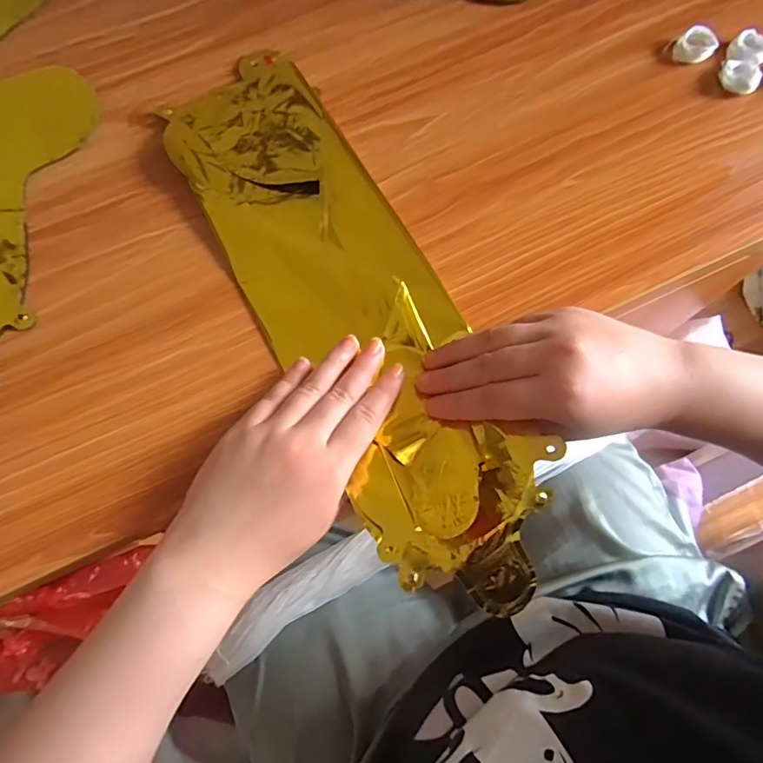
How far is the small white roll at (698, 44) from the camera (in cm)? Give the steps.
Opposite edges: (672, 45), (719, 45)
Real size ≈ 3.7 cm
Size in the image = 719 - 672 = 47 px
Focal length ≈ 500 px
Distance from the camera = focal length * real size / size in the image = 500 * 3.7 / 47 = 39.4 cm
